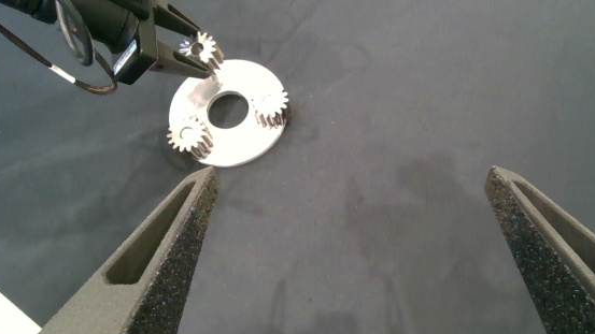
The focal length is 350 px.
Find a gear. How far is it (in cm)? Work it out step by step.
Pixel: (200, 48)
Endpoints: (197, 61), (210, 36)
Span in the image = sqrt((210 - 197)^2 + (61 - 36)^2) = 28 px
Actual span ≈ 3.0 cm
Distance from the camera = focal length * actual span / span in the image = 350 * 3.0 / 28 = 37.5 cm
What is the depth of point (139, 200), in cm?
38.2
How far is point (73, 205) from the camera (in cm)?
38.5
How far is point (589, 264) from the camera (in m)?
0.09
